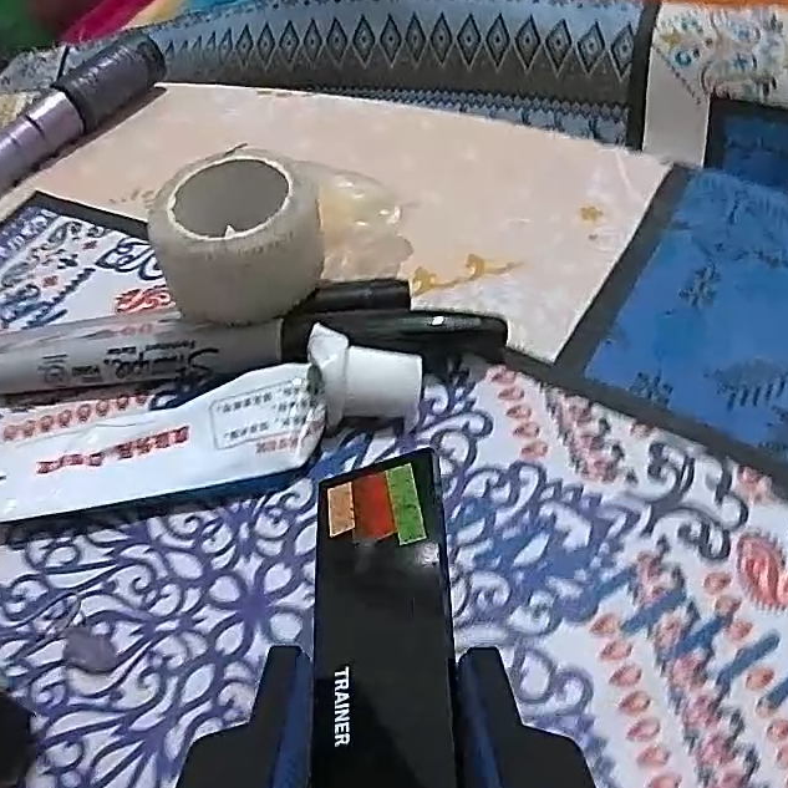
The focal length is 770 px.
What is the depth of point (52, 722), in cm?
12.9
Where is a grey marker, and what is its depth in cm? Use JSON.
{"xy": [122, 369], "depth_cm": 17.0}
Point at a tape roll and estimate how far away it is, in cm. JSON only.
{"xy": [243, 235], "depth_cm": 14.7}
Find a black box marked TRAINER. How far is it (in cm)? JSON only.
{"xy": [384, 659], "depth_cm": 12.0}
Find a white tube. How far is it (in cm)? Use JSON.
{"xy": [159, 459], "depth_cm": 15.5}
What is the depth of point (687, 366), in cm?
16.2
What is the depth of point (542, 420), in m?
0.157
